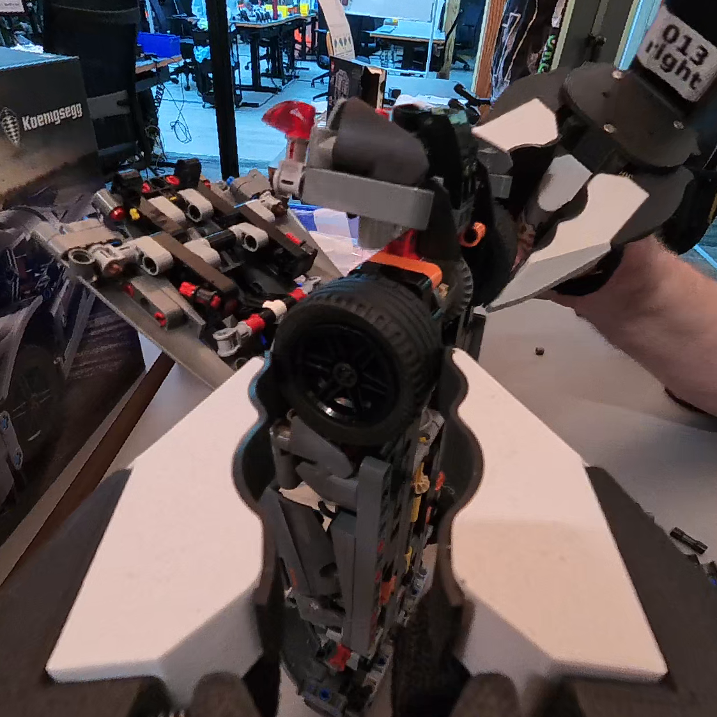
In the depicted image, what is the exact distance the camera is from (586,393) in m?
0.532

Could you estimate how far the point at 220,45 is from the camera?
1.370 m

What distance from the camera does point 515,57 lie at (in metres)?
1.829

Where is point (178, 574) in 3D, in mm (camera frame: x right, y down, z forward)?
(-25, 31, 70)

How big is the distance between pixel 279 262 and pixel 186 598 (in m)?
0.156

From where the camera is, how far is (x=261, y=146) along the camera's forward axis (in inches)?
168.70

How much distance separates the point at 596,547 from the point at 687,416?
20.62 inches

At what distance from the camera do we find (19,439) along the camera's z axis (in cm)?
34.7

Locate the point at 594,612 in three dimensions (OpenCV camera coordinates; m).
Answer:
(0.031, 0.034, 0.064)

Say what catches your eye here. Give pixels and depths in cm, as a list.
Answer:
- lego car (357,540): 16.8 cm

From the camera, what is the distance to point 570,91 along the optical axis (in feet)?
0.883

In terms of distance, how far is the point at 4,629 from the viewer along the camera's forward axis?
6.2 cm

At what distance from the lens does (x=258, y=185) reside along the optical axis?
0.236 meters
